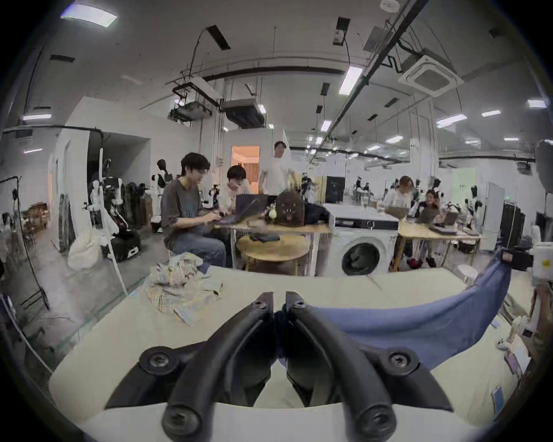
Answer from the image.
The depth gap between the point at 287,193 and the farther point at 175,122 is 9.0 ft.
The depth gap between the point at 184,322 and the farther point at 156,135 is 9.5 ft.
The depth gap between the point at 138,158 and the farther point at 348,193 is 13.4 ft.
The distance between the lens and the point at 362,146 is 22.8 ft.
The vector from the point at 362,146 to the point at 138,158 has a length of 30.1 ft.
The point at 348,193 and the point at 156,135 are 26.3 ft apart.
The distance of the point at 184,322 from the point at 287,193 is about 3.5 ft.
